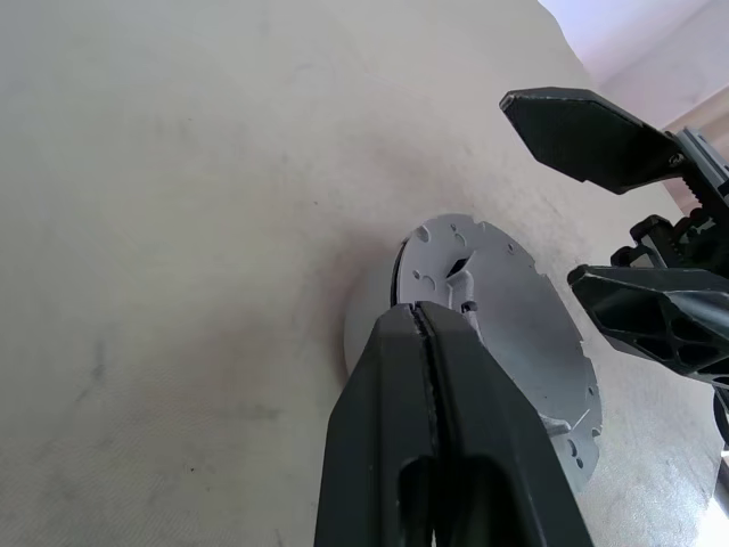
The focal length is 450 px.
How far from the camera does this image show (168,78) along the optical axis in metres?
0.149

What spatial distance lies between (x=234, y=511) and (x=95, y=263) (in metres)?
0.067

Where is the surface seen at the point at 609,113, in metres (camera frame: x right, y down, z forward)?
(0.083, -0.054, 0.147)

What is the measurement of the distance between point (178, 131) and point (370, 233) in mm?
75

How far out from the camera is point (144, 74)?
0.143 metres

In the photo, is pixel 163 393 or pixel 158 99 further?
pixel 158 99

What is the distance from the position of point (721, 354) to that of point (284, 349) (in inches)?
4.64

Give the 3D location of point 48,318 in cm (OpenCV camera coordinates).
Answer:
(-6.8, 0.9, 9.6)

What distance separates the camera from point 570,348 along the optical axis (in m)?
0.148

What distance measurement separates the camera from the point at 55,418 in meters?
0.090

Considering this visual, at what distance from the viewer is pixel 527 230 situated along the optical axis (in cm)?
25.0

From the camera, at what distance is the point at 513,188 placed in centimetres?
26.5

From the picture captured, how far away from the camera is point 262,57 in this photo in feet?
0.603

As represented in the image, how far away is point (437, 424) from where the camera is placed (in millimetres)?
64

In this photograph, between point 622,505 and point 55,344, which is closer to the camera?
point 55,344

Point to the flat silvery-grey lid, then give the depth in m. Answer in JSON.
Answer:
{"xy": [516, 332], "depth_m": 0.141}

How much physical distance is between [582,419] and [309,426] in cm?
7.8
